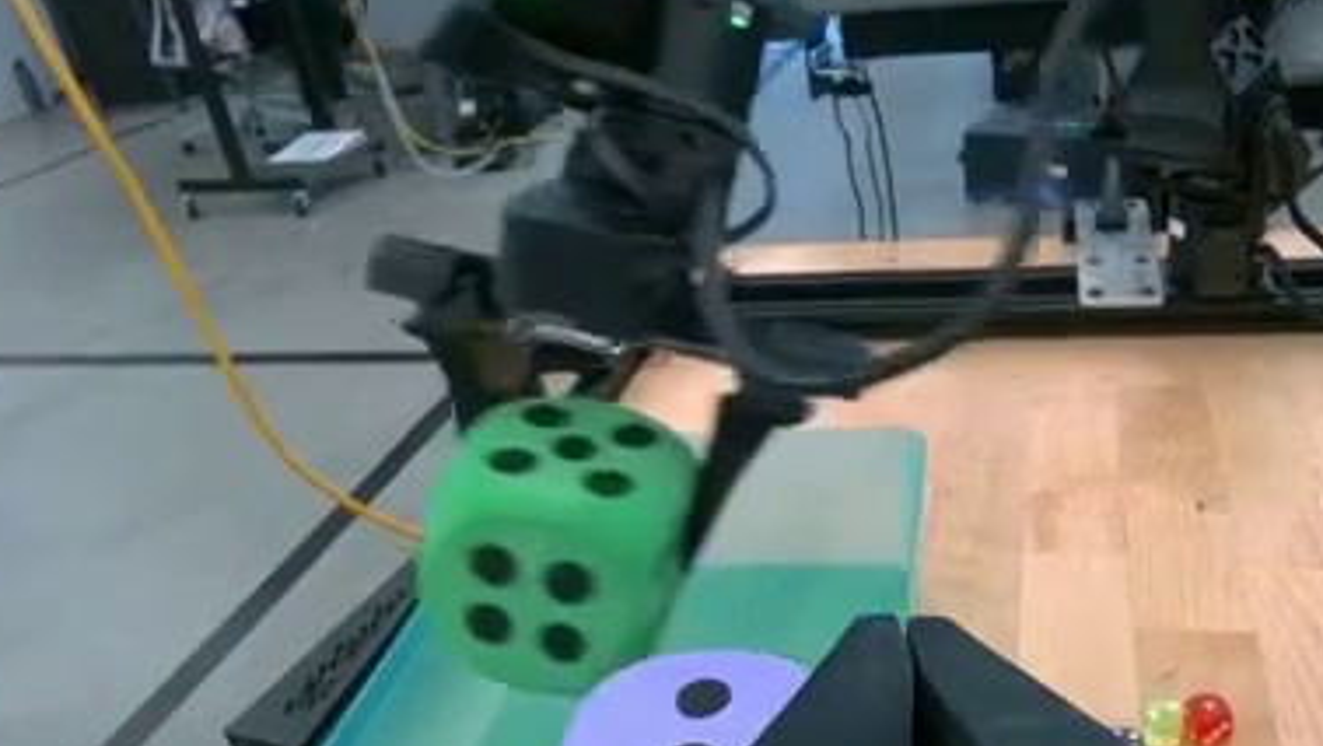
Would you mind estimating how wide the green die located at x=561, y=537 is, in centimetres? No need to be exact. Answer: 9
